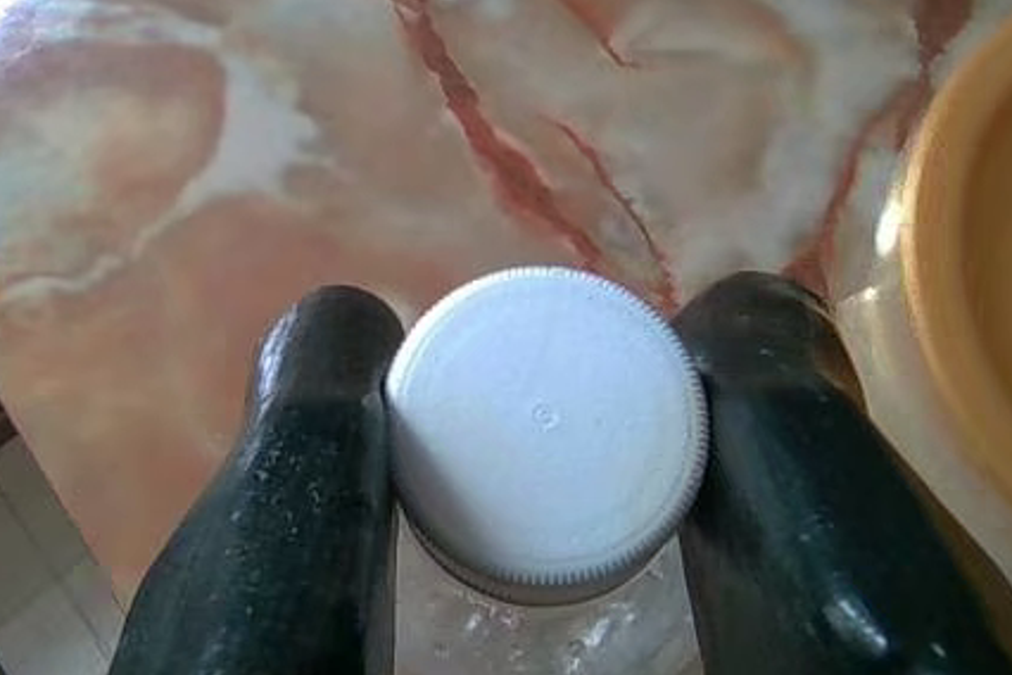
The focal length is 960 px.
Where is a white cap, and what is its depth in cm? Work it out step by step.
Location: (545, 400)
Endpoints: (546, 269), (546, 602)
Size in pixels = 602 − 269 = 333 px
Physical size ≈ 2.9 cm
Distance from the camera = focal length × physical size ÷ size in pixels = 960 × 2.9 ÷ 333 = 8.4 cm
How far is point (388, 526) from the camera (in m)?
0.074
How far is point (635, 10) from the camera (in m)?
0.261
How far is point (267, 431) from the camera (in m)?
0.075
